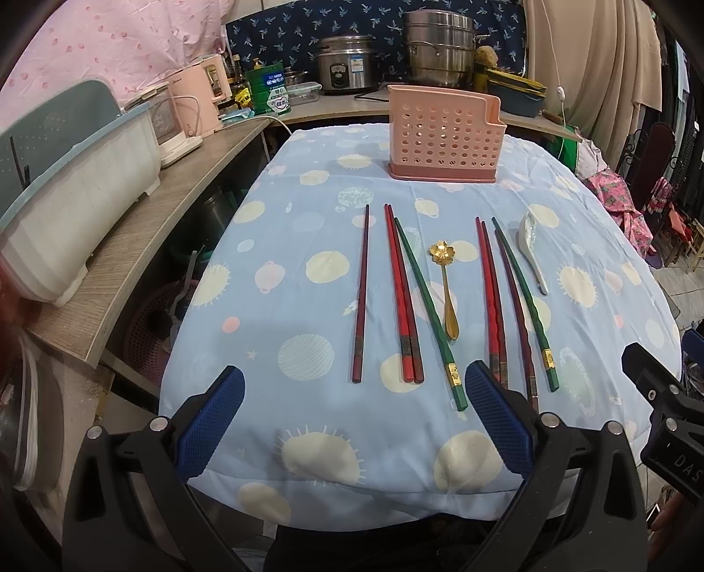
The point at x=528, y=391 appears at a camera distance of 17.7 cm.
Between the point at x=243, y=67 and the point at x=427, y=88, the one more in the foreground is the point at x=427, y=88.
The distance between the lens and the point at x=245, y=232 is 34.2 cm.
